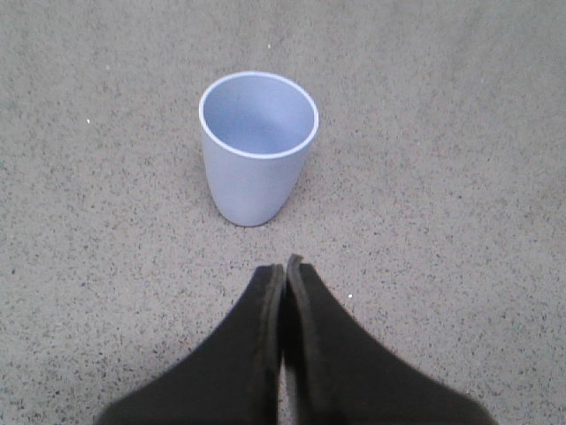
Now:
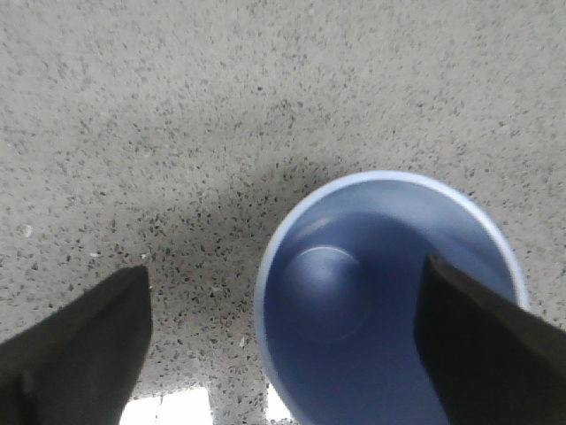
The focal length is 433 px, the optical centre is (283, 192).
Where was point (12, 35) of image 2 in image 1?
[79, 72]
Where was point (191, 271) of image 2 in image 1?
[166, 183]
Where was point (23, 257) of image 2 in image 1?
[66, 169]
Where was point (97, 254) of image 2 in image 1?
[111, 171]
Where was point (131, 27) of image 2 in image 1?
[146, 73]
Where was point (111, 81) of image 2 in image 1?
[132, 94]
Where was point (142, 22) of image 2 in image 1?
[153, 72]
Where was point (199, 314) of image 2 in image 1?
[169, 205]
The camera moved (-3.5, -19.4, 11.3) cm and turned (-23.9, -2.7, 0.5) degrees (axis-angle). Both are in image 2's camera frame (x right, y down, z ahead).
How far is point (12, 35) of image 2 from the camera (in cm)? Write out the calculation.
In image 1: (79, 72)
Lens distortion: small
With the camera's turn undone = (79, 72) rotated by (23.9, 2.7, -0.5) degrees = (56, -155)
Parallax in y = -155 - 35 = -190 px
Pixels from centre = -155 - 192 = -347 px
Depth = (focal length * move down - pixels from centre * move ahead) / parallax = (433 * (-19.4) - (-347) * 11.3) / (-190) = (-8400.2 - (-3921.1)) / (-190) = -4479.1 / (-190) = 23.6 cm
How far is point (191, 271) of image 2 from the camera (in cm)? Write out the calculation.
In image 1: (166, 183)
Lens distortion: small
With the camera's turn undone = (166, 183) rotated by (23.9, 2.7, -0.5) degrees = (176, -8)
Parallax in y = -8 - 271 = -279 px
Pixels from centre = -8 - 192 = -200 px
Depth = (focal length * move down - pixels from centre * move ahead) / parallax = (433 * (-19.4) - (-200) * 11.3) / (-279) = (-8400.2 - (-2260)) / (-279) = -6140.2 / (-279) = 22.0 cm
